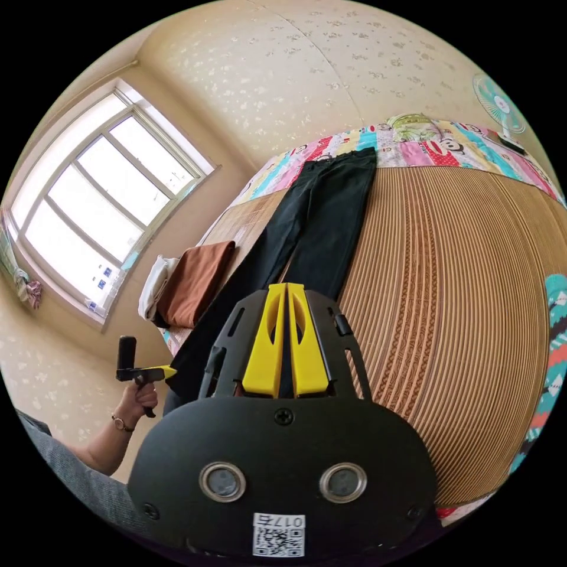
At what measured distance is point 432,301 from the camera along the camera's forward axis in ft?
0.790

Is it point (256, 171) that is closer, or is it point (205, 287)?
point (205, 287)

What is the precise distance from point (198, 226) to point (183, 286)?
1.269m

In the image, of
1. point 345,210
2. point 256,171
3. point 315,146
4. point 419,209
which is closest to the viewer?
point 419,209

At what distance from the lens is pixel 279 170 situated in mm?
1215

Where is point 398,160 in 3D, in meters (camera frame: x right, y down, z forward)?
(0.524, -0.598, 0.511)

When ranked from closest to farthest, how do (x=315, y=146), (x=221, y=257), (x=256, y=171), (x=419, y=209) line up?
1. (x=419, y=209)
2. (x=221, y=257)
3. (x=315, y=146)
4. (x=256, y=171)

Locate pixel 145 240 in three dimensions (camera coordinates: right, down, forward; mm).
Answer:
(-1515, -548, 1380)

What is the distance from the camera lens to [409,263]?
30.0 centimetres

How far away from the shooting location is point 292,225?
1.818 feet

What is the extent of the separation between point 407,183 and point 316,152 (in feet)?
3.201

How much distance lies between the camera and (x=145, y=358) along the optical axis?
1.396m

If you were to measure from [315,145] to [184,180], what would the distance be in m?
1.691

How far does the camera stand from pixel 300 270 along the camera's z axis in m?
0.452

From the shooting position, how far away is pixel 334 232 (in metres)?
0.454

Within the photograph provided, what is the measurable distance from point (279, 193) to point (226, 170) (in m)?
1.524

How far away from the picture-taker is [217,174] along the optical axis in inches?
67.38

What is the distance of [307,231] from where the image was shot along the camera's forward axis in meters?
0.515

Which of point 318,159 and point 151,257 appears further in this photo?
point 151,257

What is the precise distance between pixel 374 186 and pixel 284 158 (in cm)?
135.5

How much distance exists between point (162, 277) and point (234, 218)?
61.5 cm

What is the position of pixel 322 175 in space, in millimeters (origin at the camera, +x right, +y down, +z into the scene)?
(167, -511, 622)

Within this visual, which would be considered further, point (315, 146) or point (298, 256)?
point (315, 146)
